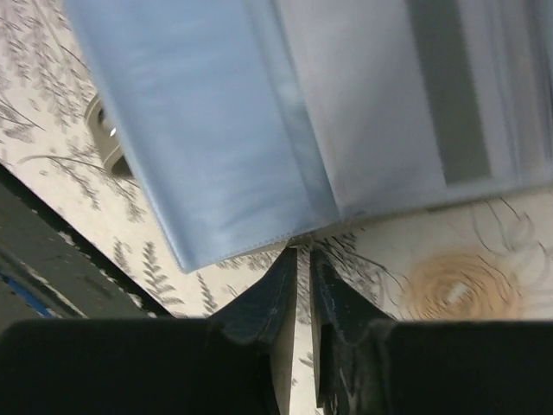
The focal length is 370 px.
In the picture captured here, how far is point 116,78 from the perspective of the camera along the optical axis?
0.118m

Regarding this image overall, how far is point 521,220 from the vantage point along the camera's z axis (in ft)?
0.384

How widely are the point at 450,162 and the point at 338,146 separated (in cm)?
3.4

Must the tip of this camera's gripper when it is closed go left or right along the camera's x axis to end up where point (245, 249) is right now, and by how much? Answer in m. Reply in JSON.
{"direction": "left", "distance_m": 0.021}

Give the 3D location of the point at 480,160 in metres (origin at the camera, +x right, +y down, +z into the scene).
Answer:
(0.060, -0.014, 0.105)

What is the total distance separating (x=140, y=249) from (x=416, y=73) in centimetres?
14.9

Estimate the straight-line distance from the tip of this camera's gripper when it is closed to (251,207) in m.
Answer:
0.034

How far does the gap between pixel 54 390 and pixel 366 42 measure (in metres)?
0.106

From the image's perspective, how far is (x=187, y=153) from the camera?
12.4 centimetres

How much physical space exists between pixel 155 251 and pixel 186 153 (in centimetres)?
7.8

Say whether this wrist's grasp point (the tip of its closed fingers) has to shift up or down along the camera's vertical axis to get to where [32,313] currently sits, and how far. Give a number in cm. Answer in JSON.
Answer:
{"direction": "down", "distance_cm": 4.5}

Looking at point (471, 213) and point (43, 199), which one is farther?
point (43, 199)

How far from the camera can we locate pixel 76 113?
0.177 meters

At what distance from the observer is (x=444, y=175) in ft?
0.361

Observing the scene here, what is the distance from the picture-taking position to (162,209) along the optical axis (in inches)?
5.04

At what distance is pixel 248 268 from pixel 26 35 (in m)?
0.142

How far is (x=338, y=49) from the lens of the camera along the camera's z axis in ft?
0.356

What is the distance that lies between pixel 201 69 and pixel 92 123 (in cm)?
7.8

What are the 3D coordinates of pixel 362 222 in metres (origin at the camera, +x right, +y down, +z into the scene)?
(0.033, 0.006, 0.140)

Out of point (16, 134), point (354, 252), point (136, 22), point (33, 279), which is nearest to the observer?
point (136, 22)

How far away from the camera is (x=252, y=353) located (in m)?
0.061

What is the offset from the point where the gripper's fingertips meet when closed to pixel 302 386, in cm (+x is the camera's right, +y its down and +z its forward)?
(0.2, 6.5, 2.7)

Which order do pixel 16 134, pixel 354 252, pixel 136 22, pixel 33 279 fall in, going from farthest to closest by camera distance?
pixel 33 279 > pixel 16 134 > pixel 354 252 > pixel 136 22

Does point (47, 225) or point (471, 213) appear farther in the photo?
point (47, 225)

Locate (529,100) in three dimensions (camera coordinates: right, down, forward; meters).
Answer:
(0.069, -0.029, 0.097)

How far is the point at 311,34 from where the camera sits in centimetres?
11.0

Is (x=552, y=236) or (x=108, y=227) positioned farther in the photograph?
(x=108, y=227)
